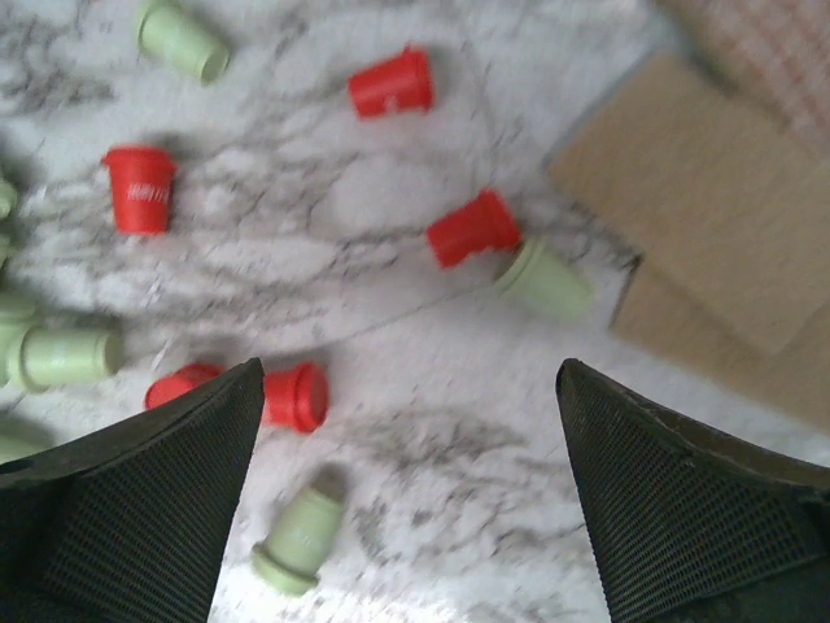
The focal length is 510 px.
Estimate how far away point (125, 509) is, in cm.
7.8
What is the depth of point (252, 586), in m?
0.263
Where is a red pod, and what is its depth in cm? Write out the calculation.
Pixel: (143, 169)
Endpoints: (138, 146), (138, 234)
Size in the image = 234 - 146 = 88 px
True size ≈ 4.5 cm
Depth = focal length × true size / size in the image = 510 × 4.5 / 88 = 26.1 cm
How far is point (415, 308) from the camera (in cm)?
27.9
